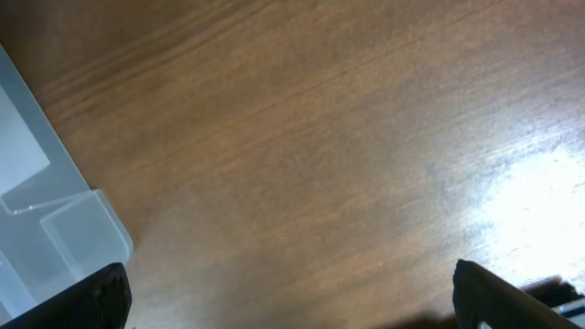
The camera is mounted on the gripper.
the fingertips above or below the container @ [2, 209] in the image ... below
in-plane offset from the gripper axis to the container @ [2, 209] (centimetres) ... left 27.6, down 12.2
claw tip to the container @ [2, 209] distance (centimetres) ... 37.1
